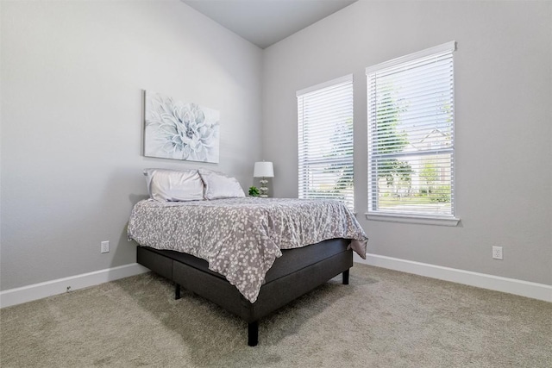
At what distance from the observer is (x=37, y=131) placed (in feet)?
7.14

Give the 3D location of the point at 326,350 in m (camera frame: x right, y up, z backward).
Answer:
(0.29, -0.95, -1.43)

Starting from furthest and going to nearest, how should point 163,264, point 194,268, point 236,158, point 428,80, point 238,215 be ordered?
point 236,158 > point 428,80 > point 163,264 > point 194,268 > point 238,215

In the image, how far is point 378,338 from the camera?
1542mm

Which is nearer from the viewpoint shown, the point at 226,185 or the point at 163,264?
the point at 163,264

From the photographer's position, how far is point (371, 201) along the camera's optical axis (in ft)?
10.1

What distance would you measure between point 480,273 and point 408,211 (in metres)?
0.83

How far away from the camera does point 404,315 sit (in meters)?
1.81

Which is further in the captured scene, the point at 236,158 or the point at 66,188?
the point at 236,158

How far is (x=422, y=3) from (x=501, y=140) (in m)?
1.68

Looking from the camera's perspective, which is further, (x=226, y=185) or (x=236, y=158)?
(x=236, y=158)

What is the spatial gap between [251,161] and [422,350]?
3236mm

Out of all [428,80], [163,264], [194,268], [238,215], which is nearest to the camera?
[238,215]

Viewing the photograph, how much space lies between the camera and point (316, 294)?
2.19 m

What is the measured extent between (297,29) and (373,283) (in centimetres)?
363

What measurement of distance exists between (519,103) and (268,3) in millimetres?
2950

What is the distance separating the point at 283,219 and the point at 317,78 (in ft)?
8.71

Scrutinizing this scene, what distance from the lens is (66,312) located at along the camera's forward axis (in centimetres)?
190

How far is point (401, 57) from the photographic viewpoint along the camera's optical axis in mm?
2832

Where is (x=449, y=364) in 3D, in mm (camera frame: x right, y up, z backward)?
(911, -945, -1315)

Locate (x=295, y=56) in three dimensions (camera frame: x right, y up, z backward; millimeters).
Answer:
(300, 1972, -3875)

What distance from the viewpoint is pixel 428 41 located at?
2666mm

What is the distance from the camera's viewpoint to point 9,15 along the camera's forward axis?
6.76 feet
